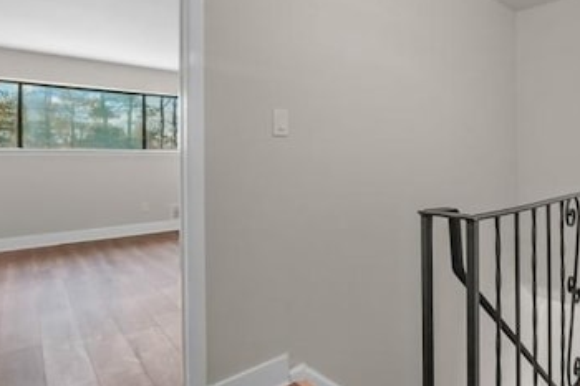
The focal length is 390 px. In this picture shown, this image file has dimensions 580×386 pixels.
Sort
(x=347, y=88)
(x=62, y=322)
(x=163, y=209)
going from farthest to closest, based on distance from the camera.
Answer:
(x=163, y=209), (x=62, y=322), (x=347, y=88)

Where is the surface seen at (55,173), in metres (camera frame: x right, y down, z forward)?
(-2.75, -0.30, 5.34)

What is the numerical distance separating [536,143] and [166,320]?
10.2 ft

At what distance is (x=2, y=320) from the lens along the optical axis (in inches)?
115

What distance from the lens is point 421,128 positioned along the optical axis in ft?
7.59

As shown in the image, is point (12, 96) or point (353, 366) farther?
point (12, 96)

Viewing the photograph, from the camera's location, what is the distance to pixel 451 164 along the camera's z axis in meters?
2.53

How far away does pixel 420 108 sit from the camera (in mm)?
2294

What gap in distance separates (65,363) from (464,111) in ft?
9.11

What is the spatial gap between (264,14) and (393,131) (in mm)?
975

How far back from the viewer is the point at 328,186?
1.90 metres

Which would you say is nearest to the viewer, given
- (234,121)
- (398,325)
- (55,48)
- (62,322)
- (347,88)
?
(234,121)

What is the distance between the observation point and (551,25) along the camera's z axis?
274cm

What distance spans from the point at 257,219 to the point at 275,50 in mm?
738

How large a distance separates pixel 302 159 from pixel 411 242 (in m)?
0.96

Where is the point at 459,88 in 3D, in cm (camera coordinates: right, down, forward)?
(124, -76, 255)

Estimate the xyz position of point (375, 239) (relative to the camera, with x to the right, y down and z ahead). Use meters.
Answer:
(0.50, 0.25, 2.11)

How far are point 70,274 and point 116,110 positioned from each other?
2.64 meters

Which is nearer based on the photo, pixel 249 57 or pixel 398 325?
pixel 249 57

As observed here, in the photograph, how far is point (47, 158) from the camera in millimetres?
5284

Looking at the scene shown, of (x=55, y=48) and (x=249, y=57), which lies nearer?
(x=249, y=57)

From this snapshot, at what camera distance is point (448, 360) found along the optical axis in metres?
2.67

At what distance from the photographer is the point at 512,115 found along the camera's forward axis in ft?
9.90
